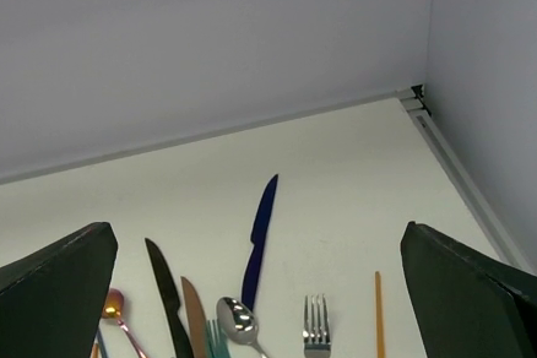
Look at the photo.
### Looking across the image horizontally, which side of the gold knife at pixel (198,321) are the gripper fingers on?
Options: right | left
right

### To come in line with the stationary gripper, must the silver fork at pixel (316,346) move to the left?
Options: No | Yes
Yes

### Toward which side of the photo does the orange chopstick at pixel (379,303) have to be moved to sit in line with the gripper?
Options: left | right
left

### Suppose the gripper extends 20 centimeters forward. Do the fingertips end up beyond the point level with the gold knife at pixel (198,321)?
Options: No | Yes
Yes

